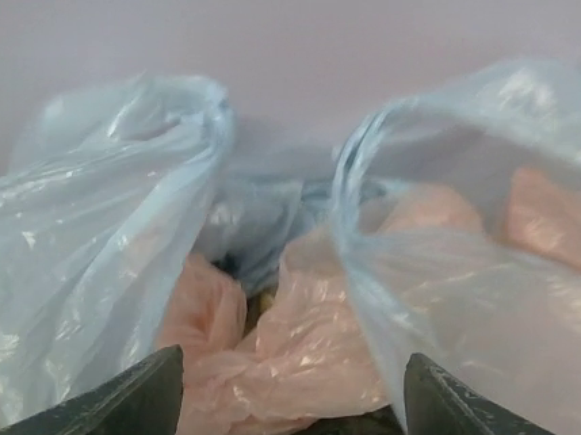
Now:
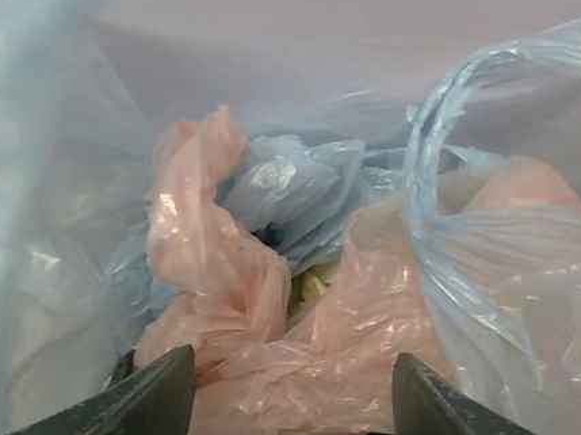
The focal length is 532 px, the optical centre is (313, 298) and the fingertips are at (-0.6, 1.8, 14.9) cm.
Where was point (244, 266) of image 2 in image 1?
[202, 291]
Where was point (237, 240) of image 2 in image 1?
[195, 269]
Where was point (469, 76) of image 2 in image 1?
[382, 122]
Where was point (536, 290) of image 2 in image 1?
[439, 294]
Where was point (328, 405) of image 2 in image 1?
[267, 399]
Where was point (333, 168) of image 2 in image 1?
[278, 203]
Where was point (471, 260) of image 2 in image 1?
[388, 271]
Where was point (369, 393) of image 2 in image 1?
[301, 387]
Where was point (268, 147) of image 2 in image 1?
[223, 188]
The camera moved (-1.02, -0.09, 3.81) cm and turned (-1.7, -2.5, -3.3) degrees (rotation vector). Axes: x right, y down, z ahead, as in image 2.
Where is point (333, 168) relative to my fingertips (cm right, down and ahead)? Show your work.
Match in image 1: (278, 203)
Lens distortion: small
Without the rotation = (278, 203) rotated by (1.7, 2.5, 3.3) degrees = (307, 186)
Shift in x = 307 - 333 = -26 px
Pixels from centre = 307 - 313 = -6 px
Depth = (focal length * move right - pixels from centre * move ahead) / shift = (532 * (-1.02) - (-6) * 3.81) / (-26) = (-542.64 - (-22.86)) / (-26) = -519.78 / (-26) = 20.0 cm
Right of the camera = (x - centre x) * depth / focal length = (333 - 313) * 20.0 / 532 = 0.8 cm
Down from the camera = (y - centre y) * depth / focal length = (168 - 298) * 20.0 / 532 = -4.9 cm
From the fingertips = (right, down, depth) - fingertips = (0.8, -4.9, 20.0) - (-0.6, 1.8, 14.9) = (1.4, -6.7, 5.1) cm
Between the fingers? no
